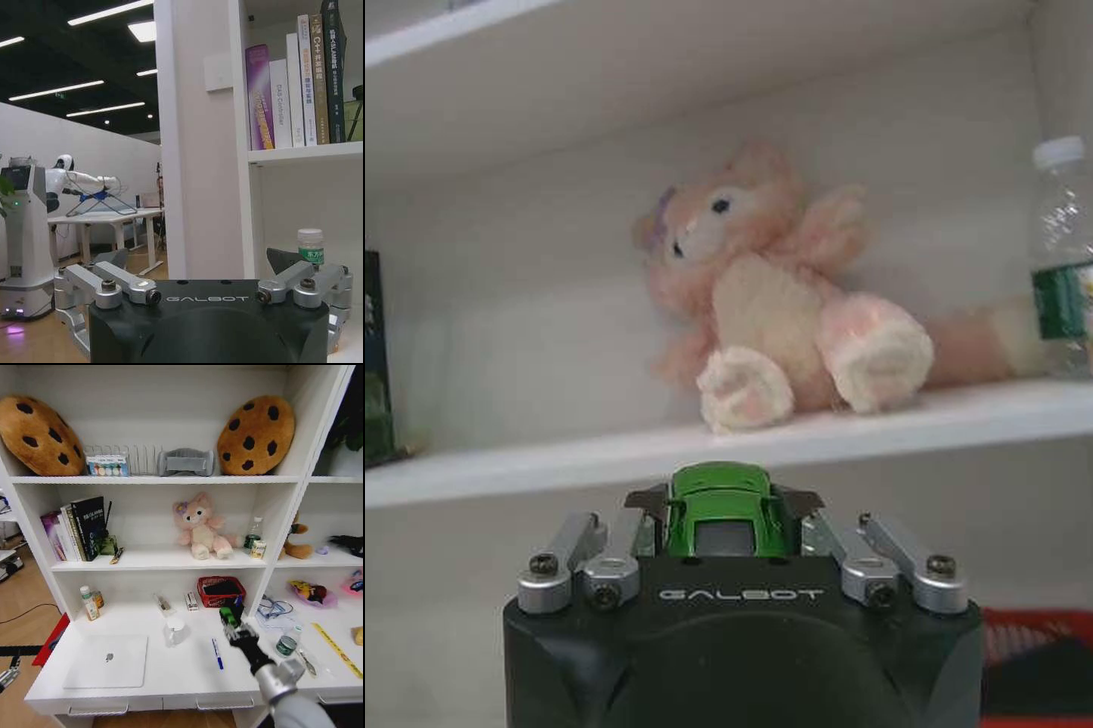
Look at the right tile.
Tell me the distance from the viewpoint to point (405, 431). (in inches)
28.4 in.
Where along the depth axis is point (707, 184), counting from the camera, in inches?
21.9 in.
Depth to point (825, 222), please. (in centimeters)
49.7 cm.
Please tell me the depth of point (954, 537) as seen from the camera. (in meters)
0.605 m.
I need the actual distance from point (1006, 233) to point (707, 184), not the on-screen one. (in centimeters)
29.0 cm.
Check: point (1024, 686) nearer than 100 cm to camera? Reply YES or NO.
YES.
